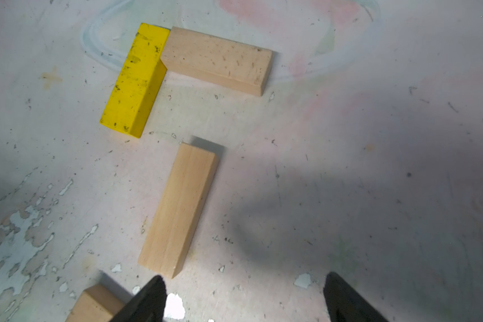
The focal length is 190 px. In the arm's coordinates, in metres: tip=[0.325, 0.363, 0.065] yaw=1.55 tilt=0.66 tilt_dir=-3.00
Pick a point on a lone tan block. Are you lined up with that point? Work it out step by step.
Lone tan block: pixel (178, 209)
Going straight down, the gripper lands at: (249, 257)
Offset right in the picture ~ -0.054 m
Offset up in the picture ~ 0.033 m
Picture right, in the arm's axes = (cos(yaw), sin(yaw)) = (cos(1.55), sin(1.55)) = (0.021, 1.000)
Picture up, in the arm's axes = (-sin(yaw), cos(yaw)) = (-1.000, 0.021)
Move = offset right * picture right + offset up * picture up = -0.054 * (0.021, 1.000) + 0.033 * (-1.000, 0.021) = (-0.034, -0.053) m
Target = tip + move = (0.325, 0.363) + (-0.034, -0.053) = (0.291, 0.310) m
Distance to move = sqrt((-0.034)**2 + (-0.053)**2) = 0.063 m
Lined up (within 0.02 m)? 0.063 >= 0.02, so no
